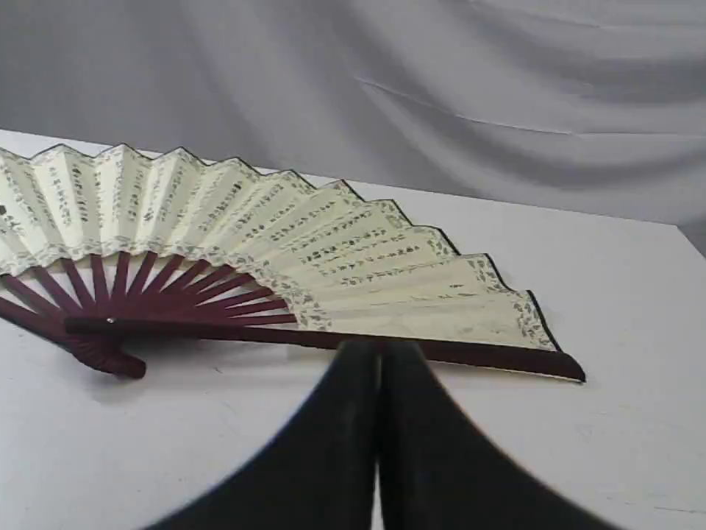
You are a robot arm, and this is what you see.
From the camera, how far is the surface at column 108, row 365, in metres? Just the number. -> 0.387
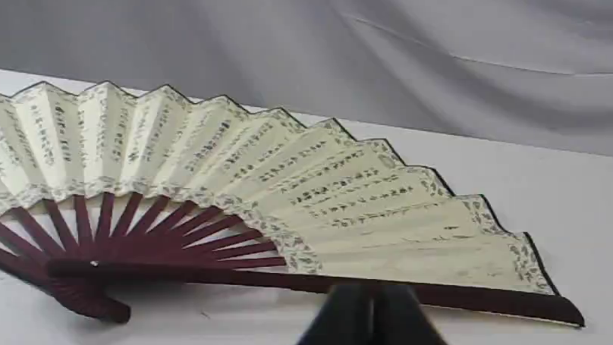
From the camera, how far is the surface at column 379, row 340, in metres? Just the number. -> 0.094
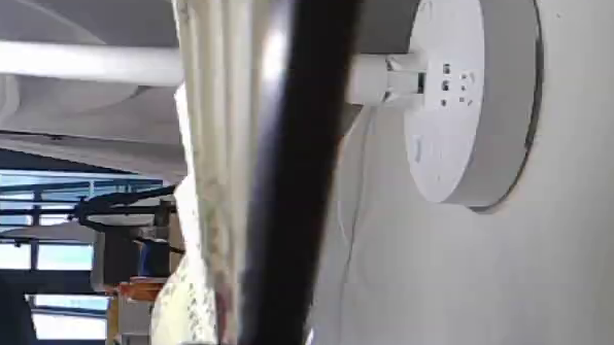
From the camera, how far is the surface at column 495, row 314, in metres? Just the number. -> 0.557
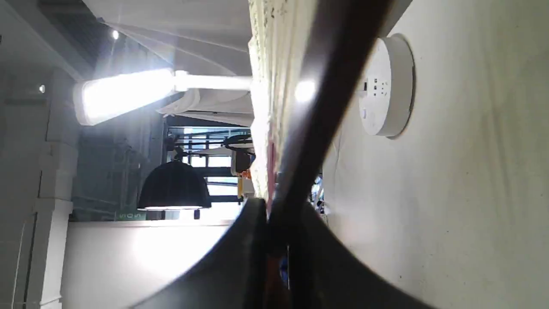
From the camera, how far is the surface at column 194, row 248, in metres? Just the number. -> 4.456
